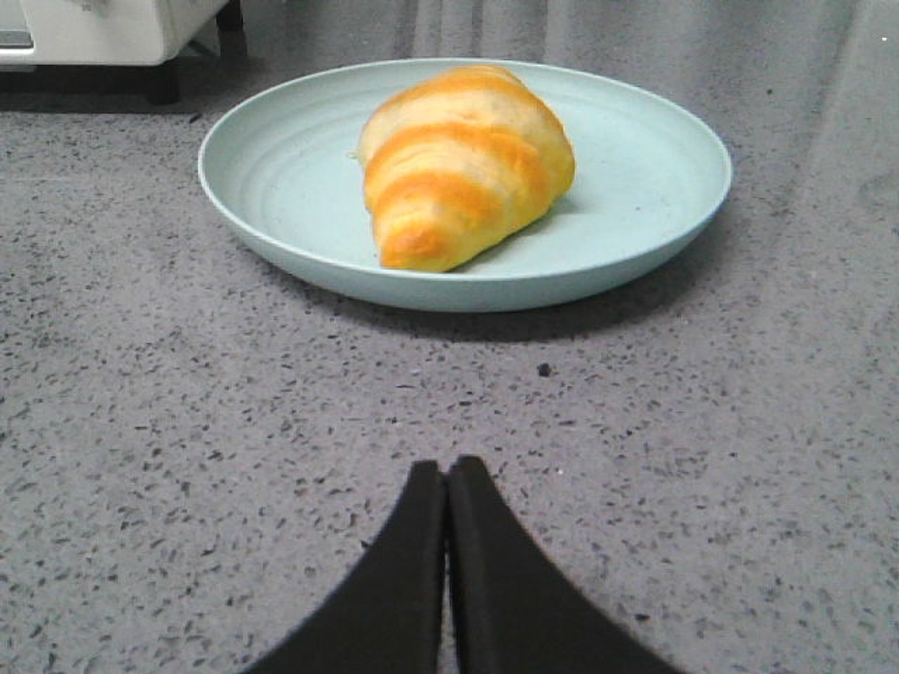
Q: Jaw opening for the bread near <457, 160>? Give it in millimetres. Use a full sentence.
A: The width across the bread near <457, 160> works out to 78 millimetres.
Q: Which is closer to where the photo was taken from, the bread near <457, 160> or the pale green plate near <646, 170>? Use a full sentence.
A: Of the bread near <457, 160> and the pale green plate near <646, 170>, the lower depth value goes to the bread.
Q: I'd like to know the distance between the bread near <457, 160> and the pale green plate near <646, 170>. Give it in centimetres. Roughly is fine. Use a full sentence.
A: distance from the bread near <457, 160> to the pale green plate near <646, 170> is roughly 10 centimetres
